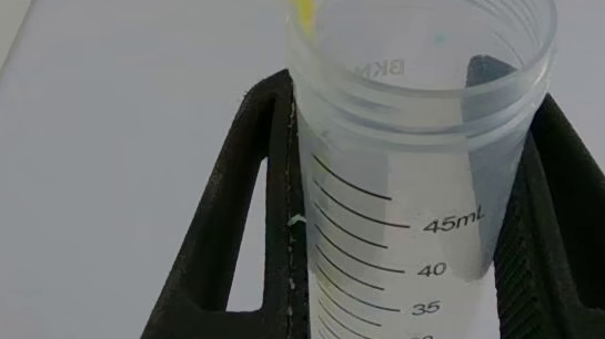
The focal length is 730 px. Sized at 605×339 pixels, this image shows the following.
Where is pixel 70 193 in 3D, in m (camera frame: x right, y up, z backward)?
(-0.107, -0.011, -0.340)

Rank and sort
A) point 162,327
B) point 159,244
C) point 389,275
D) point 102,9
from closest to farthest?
point 162,327, point 389,275, point 159,244, point 102,9

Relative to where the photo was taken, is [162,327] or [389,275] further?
[389,275]

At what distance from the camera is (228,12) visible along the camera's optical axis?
37.0cm

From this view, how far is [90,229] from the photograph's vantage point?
335mm

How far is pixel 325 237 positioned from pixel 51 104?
24.1cm

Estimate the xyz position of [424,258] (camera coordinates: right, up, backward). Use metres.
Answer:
(0.025, -0.018, -0.146)

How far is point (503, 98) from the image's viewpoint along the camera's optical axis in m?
0.123

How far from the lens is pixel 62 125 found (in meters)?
0.350

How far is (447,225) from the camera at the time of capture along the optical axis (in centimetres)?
14.0

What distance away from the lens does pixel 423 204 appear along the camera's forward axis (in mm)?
136

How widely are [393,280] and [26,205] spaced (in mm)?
237

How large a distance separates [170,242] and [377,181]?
21.5 cm

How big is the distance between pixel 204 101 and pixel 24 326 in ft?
0.421

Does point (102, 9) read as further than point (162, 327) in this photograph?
Yes

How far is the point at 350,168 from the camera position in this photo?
5.34 inches

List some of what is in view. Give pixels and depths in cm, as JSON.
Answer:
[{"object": "tipped tube", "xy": [412, 156], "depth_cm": 12.9}]

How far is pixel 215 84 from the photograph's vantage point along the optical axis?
357 mm
